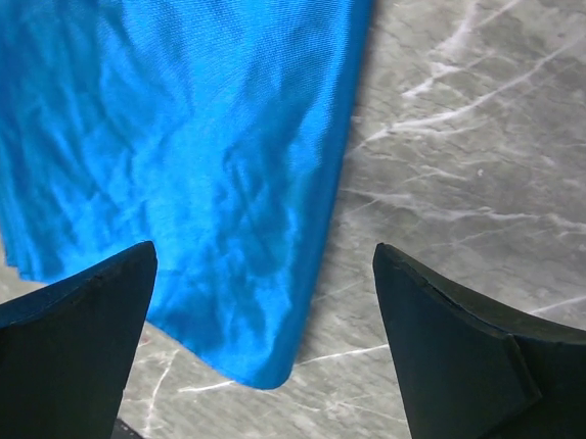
left/right shift for the cloth at (163, 103) (m; use signs: + is left) ... +0.05
axial distance tip to the cloth at (163, 103) (m) ... 0.09
